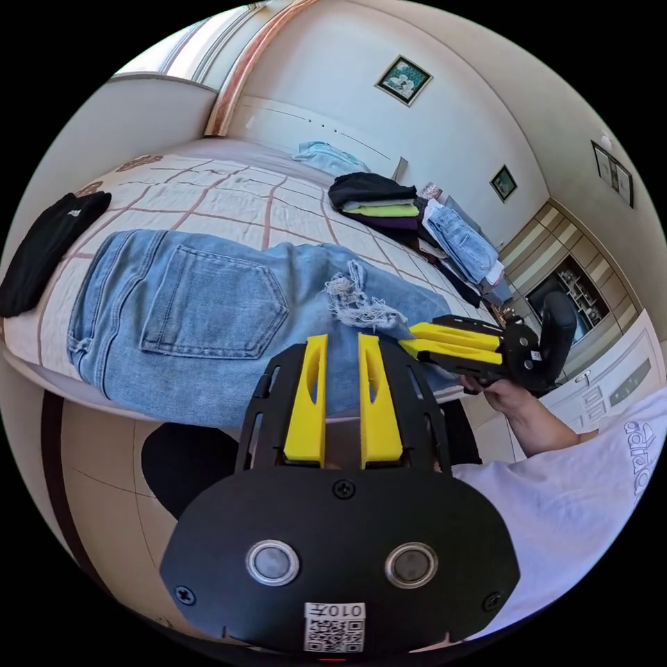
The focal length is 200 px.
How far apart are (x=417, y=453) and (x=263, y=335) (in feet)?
0.710

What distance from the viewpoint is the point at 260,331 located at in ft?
0.765

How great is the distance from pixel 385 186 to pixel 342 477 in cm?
103.3

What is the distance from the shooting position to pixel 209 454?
0.812 feet

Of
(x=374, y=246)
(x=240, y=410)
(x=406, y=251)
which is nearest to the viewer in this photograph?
(x=240, y=410)

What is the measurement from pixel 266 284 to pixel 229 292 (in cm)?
5.2

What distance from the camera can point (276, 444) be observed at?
2.52 inches

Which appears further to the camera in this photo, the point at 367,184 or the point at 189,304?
the point at 367,184

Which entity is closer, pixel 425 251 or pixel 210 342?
pixel 210 342

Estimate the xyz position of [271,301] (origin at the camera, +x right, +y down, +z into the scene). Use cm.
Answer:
(-8.7, -5.3, 25.2)

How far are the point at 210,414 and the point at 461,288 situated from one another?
1180mm

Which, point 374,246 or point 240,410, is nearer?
point 240,410

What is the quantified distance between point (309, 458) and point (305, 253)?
1.179ft

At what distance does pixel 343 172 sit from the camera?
1571 millimetres

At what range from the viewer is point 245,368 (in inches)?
8.23

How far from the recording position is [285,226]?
1.536 feet

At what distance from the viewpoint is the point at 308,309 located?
300 millimetres

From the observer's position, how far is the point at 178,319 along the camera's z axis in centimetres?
18.7

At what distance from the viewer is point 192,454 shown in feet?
0.750

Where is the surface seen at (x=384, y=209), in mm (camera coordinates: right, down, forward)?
(219, -588, 747)

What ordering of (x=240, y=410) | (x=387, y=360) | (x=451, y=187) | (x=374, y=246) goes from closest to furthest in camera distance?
(x=387, y=360) < (x=240, y=410) < (x=374, y=246) < (x=451, y=187)

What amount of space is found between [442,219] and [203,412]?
1158 millimetres

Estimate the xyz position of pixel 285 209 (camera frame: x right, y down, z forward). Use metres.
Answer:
(-0.165, -0.427, 0.541)
